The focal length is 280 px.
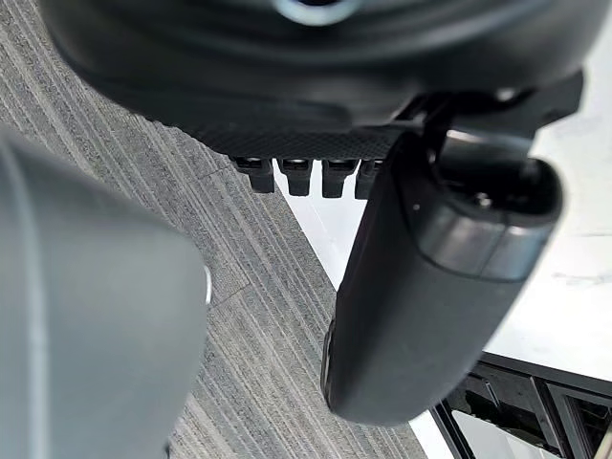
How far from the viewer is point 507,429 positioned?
0.410 meters

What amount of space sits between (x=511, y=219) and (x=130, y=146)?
1.919 feet

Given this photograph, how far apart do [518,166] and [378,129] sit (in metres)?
0.032

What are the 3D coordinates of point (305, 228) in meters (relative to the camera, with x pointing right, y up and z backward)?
(-0.029, 0.033, -0.595)

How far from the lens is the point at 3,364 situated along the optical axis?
0.089 m

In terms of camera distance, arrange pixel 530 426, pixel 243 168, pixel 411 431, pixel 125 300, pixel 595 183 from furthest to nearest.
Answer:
pixel 411 431 → pixel 530 426 → pixel 595 183 → pixel 125 300 → pixel 243 168

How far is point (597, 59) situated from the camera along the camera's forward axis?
0.163 metres

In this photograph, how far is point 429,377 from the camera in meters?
0.063

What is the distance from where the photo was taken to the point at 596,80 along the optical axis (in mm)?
169

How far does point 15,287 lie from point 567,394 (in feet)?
1.466

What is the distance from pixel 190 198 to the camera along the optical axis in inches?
20.47

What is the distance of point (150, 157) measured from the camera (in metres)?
0.496

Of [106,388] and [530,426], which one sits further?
[530,426]

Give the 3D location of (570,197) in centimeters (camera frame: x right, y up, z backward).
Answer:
(18.5, 3.4, -21.2)

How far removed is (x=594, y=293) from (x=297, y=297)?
0.455 m

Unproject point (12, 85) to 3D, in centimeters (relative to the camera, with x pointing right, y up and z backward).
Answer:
(-47.4, 24.4, -42.7)

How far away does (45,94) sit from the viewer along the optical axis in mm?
440

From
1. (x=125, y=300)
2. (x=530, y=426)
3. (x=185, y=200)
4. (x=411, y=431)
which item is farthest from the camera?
(x=411, y=431)

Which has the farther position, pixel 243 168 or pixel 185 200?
pixel 185 200

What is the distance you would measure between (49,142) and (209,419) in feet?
1.722

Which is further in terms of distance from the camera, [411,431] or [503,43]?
[411,431]

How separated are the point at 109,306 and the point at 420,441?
0.807 m

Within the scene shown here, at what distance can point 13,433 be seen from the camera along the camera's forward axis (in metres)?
0.088
